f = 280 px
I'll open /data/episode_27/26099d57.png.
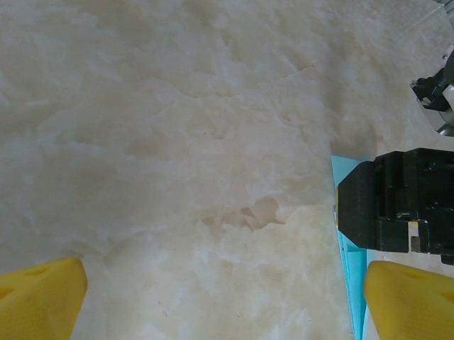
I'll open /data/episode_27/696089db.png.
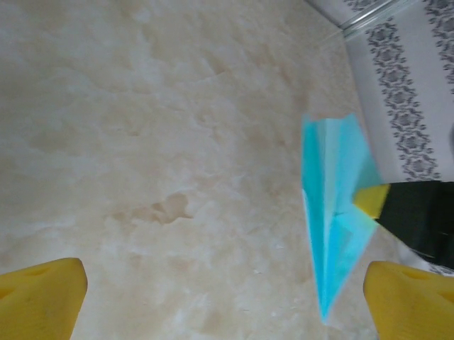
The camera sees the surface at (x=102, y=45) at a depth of 25cm.
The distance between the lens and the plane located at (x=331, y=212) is 26cm.
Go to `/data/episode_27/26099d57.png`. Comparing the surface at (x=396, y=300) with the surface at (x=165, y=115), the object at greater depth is the surface at (x=165, y=115).
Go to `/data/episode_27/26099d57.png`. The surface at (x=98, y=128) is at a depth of 21cm.
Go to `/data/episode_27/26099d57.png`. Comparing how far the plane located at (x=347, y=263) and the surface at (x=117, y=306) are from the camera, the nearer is the surface at (x=117, y=306).
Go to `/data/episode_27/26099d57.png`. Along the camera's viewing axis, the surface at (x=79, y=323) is 17cm out.
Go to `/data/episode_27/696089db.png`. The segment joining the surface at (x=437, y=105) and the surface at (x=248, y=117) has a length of 55cm.
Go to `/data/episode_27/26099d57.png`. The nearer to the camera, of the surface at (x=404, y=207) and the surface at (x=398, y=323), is the surface at (x=398, y=323).
